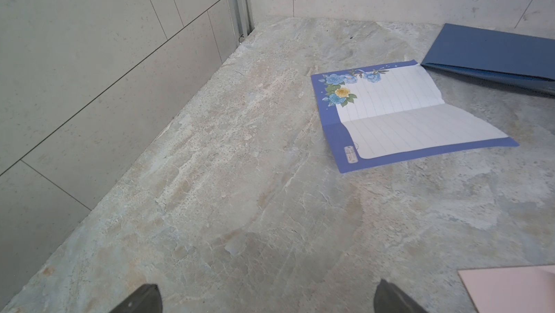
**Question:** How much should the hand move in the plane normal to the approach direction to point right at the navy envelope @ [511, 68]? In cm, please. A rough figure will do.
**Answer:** Go 26 centimeters to the right and 6 centimeters up.

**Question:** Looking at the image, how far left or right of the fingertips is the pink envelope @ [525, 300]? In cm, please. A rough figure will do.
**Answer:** About 15 centimeters to the right.

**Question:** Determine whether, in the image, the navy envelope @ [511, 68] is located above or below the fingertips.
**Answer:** In the image, the navy envelope @ [511, 68] is above the fingertips.

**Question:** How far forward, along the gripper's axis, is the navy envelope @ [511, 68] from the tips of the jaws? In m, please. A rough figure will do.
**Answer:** Something like 0.20 meters.

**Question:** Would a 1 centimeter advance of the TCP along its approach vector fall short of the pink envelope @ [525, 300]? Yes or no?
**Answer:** Yes.

